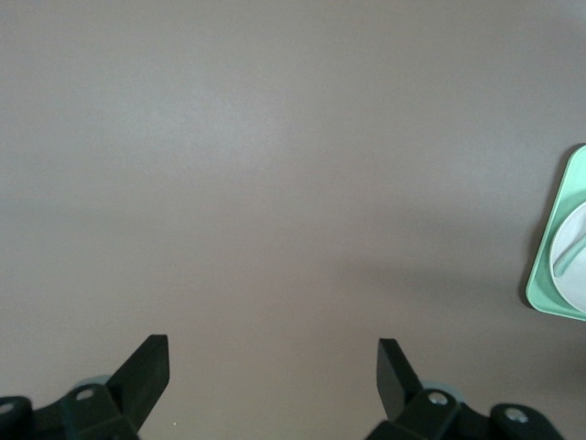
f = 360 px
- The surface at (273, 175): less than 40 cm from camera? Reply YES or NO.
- NO.
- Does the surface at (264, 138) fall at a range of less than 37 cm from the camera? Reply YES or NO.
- NO.
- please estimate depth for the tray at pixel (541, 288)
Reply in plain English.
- The distance between the lens and the tray at pixel (541, 288) is 55.4 cm.
